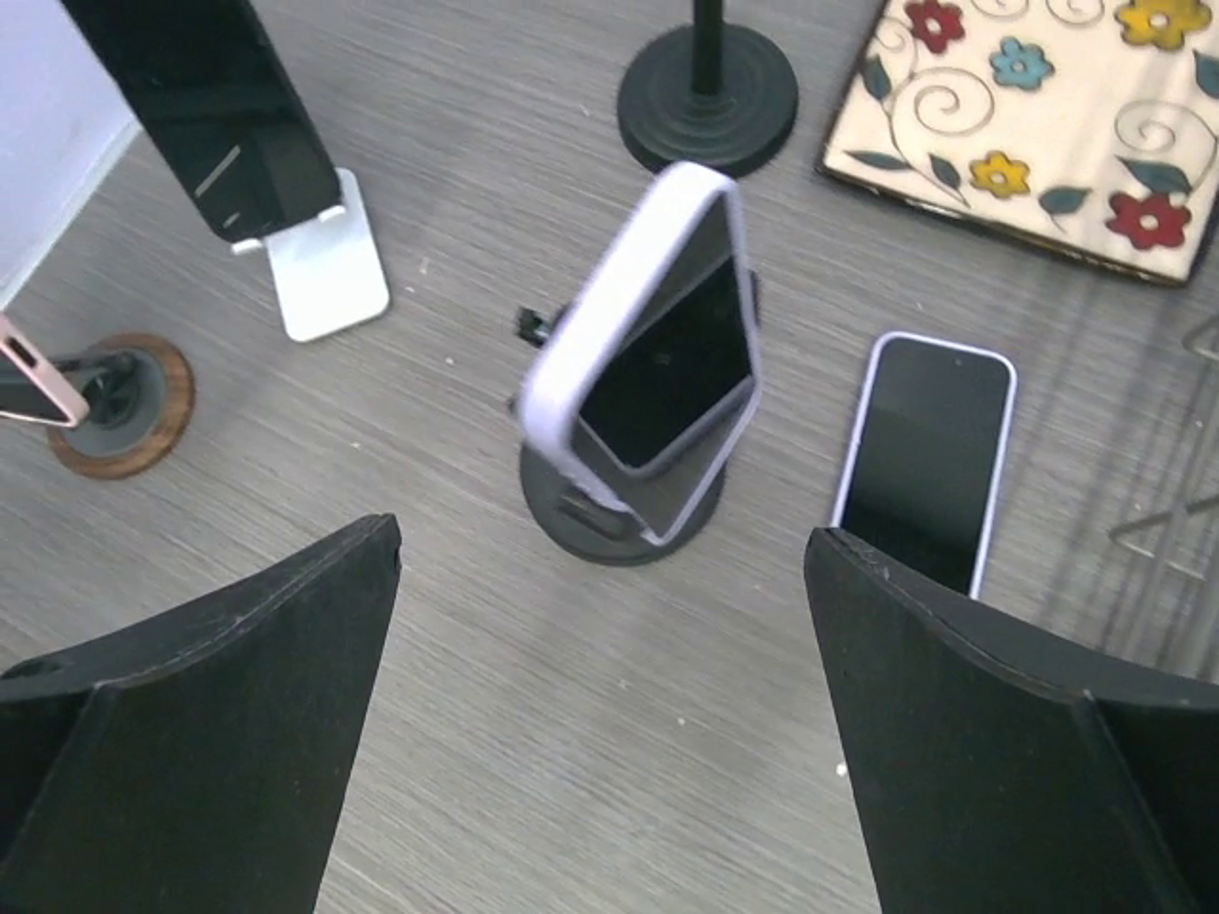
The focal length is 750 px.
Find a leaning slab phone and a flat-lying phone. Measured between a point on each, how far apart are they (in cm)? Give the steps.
Leaning slab phone: pixel (210, 96), depth ≈ 36.2 cm
Flat-lying phone: pixel (932, 457), depth ≈ 38.8 cm
Gap in the image plane ≈ 40.5 cm
Depth gap = 38.8 - 36.2 = 2.6 cm
Distance = √(gap in the image plane² + depth gap²) = √(40.5² + 2.6²) = 40.6 cm
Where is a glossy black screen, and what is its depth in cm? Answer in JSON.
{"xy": [650, 360], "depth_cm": 17.6}
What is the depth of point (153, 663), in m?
0.078
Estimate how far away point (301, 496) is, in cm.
42.7
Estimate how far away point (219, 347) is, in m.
0.458
